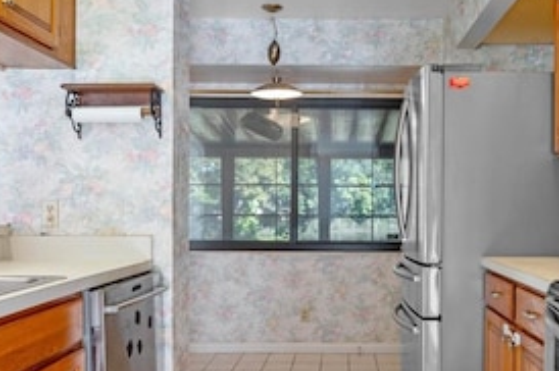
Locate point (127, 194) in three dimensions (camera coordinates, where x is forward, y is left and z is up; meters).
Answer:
(2.75, 0.62, -0.04)

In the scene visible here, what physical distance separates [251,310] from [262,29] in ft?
7.08

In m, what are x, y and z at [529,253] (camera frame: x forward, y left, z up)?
(2.79, -1.13, -0.31)

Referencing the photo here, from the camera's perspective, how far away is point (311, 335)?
5004mm

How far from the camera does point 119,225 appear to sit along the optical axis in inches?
108

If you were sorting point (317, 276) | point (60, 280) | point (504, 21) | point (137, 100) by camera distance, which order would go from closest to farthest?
point (60, 280) → point (137, 100) → point (504, 21) → point (317, 276)

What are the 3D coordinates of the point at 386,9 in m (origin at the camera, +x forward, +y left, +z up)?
(4.12, -0.70, 1.13)

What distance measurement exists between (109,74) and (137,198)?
1.76 ft

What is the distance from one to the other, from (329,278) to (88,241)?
8.68 feet

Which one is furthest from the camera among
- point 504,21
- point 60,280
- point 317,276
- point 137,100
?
point 317,276

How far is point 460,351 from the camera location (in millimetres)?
2790

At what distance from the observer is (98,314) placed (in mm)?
2161

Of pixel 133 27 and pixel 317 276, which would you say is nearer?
pixel 133 27

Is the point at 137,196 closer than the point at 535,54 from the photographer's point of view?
Yes

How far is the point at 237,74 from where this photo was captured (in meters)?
4.78

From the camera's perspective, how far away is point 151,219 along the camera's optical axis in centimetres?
273

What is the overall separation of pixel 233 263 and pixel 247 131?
3.53 ft

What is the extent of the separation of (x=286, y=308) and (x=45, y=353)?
3298mm

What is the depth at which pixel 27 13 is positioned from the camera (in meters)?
2.44

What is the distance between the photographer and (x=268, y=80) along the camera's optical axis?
15.9 feet

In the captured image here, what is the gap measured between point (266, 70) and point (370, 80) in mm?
780

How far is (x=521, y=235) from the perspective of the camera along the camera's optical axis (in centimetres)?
279

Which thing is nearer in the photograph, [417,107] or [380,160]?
[417,107]
